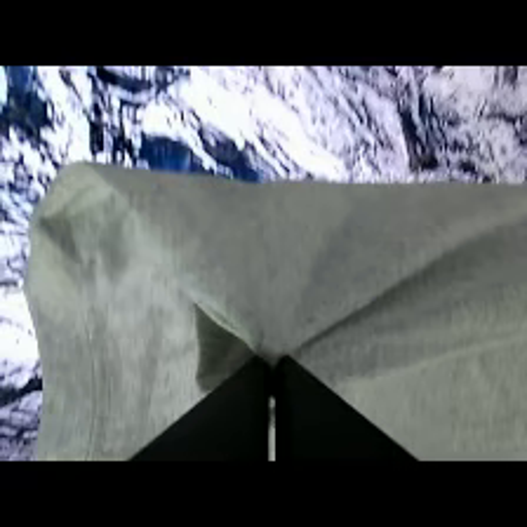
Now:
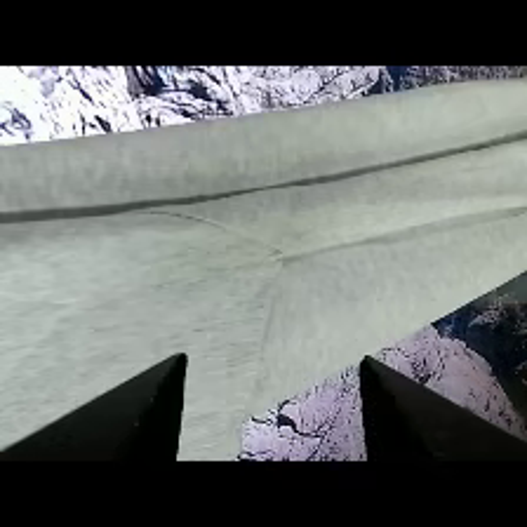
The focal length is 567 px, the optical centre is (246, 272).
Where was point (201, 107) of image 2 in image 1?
[468, 182]
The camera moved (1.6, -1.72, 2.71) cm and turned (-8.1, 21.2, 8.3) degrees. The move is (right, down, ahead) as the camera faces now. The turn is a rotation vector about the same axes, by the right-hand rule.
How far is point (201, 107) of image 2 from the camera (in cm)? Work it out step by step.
Same point in image 1: (468, 182)
Lens distortion: small
Without the rotation = (468, 182) rotated by (8.1, -21.2, -8.3) degrees = (232, 90)
Parallax in x = 232 - 201 = 31 px
Pixels from centre = 232 - 246 = -14 px
Depth = (focal length * move right - pixels from centre * move ahead) / parallax = (567 * 1.6 - (-14) * 2.71) / 31 = (907.2 - (-37.94)) / 31 = 945.14 / 31 = 30.5 cm
